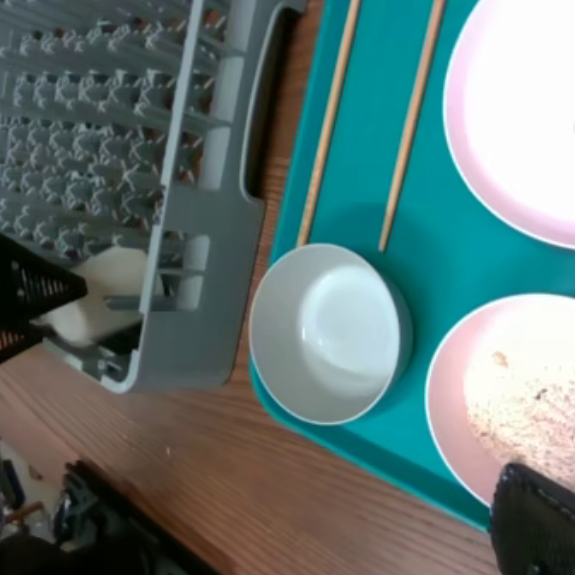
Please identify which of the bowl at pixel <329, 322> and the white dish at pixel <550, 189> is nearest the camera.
The white dish
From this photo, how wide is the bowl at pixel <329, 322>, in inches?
Roughly 4.6 in
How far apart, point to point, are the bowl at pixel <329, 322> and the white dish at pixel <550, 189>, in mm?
Roughly 170 mm
